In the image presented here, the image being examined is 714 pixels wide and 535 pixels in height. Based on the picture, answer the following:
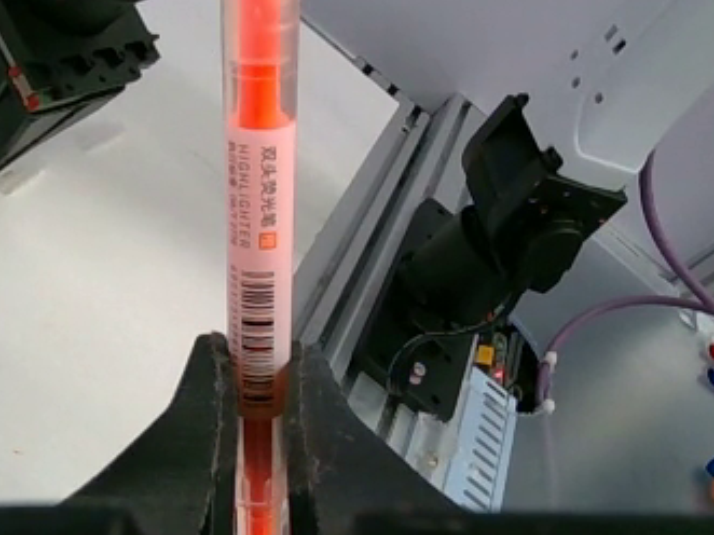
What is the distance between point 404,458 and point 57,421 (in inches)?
11.50

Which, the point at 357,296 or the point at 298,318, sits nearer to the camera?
the point at 298,318

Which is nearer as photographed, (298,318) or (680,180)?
(298,318)

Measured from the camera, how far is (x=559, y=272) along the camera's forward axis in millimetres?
498

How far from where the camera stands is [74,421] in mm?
355

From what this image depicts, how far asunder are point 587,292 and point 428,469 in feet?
2.19

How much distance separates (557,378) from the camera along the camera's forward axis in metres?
0.62

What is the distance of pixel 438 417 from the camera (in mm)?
499

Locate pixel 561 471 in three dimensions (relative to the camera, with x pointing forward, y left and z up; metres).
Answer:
(0.552, -0.130, -0.130)

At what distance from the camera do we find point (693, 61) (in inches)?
16.25

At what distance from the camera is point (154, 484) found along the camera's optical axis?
83 millimetres

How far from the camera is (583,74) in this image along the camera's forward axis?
44.3cm

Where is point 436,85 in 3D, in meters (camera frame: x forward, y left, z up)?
(0.824, -0.076, 0.177)

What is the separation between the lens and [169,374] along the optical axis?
1.322 ft

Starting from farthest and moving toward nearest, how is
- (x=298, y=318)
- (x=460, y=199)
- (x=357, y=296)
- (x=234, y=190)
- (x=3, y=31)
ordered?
(x=460, y=199), (x=357, y=296), (x=298, y=318), (x=3, y=31), (x=234, y=190)

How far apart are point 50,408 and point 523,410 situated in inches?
12.80

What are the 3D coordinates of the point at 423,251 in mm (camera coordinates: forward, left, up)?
(549, -42, 10)

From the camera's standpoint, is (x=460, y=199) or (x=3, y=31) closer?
(x=3, y=31)

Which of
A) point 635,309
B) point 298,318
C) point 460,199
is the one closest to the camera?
point 298,318

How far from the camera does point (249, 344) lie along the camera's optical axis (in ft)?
0.41

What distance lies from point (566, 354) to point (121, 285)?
1.185 ft

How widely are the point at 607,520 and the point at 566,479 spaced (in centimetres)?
54.3

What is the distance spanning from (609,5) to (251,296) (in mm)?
709
